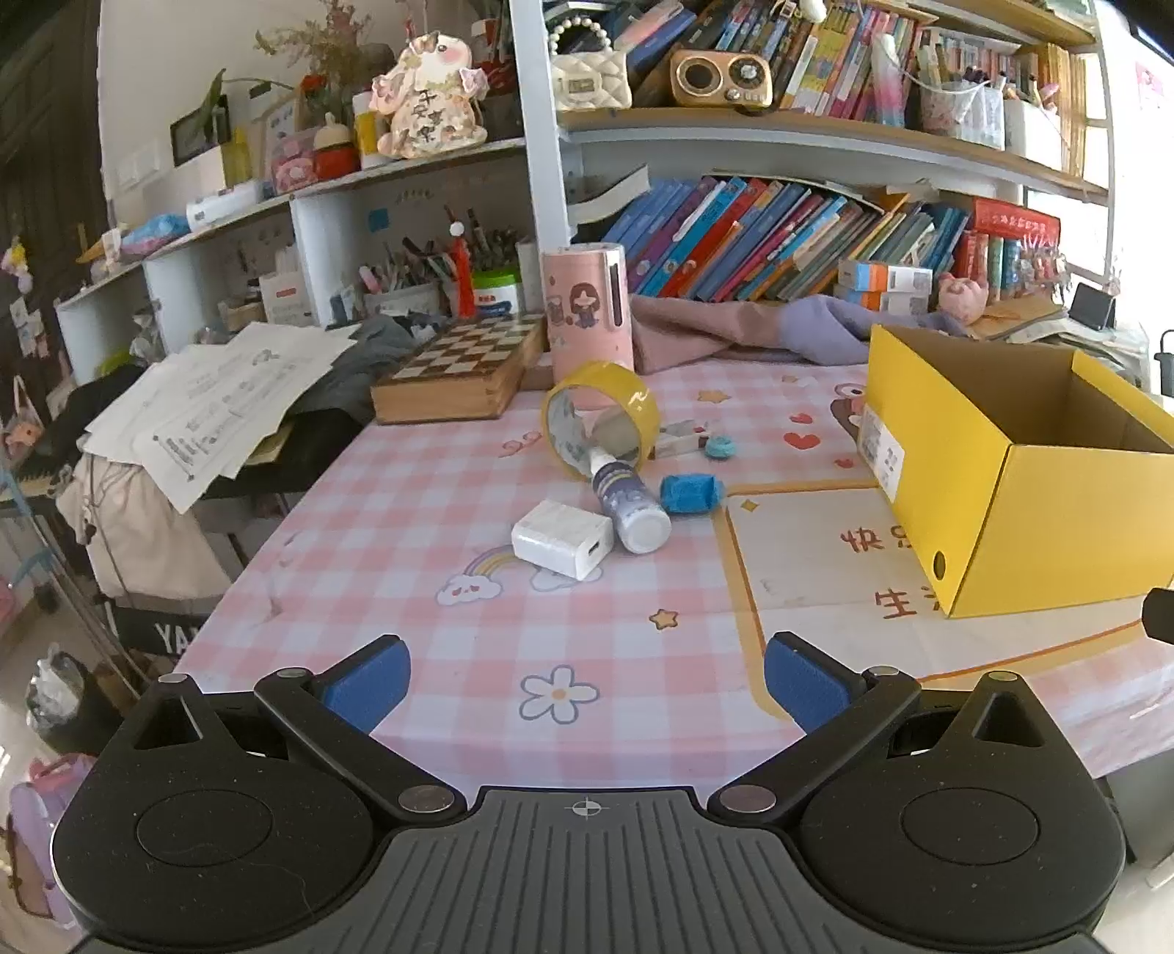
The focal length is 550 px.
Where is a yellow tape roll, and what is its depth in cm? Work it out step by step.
Pixel: (637, 402)
Edge pixels: (569, 375), (635, 467)
Apparent size = √((635 − 569)² + (467 − 375)²) = 113 px
Real size ≈ 9.0 cm
Depth = focal length × real size ÷ apparent size = 550 × 9.0 ÷ 113 = 43.8 cm
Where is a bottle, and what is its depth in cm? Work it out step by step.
Pixel: (642, 521)
Edge pixels: (603, 512), (645, 484)
Apparent size = √((645 − 603)² + (512 − 484)²) = 50 px
Real size ≈ 3.4 cm
Depth = focal length × real size ÷ apparent size = 550 × 3.4 ÷ 50 = 37.4 cm
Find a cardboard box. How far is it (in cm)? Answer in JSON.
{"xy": [1025, 472], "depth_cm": 21.3}
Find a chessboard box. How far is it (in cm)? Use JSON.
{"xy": [475, 395], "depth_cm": 55.5}
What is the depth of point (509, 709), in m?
0.266
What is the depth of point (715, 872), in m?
0.047
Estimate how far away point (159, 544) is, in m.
0.558
